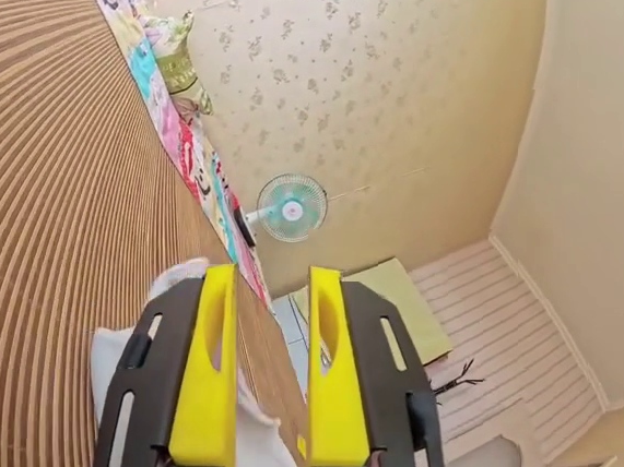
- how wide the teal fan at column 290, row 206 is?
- About 44.6 cm.
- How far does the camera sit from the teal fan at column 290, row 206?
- About 195.5 cm.
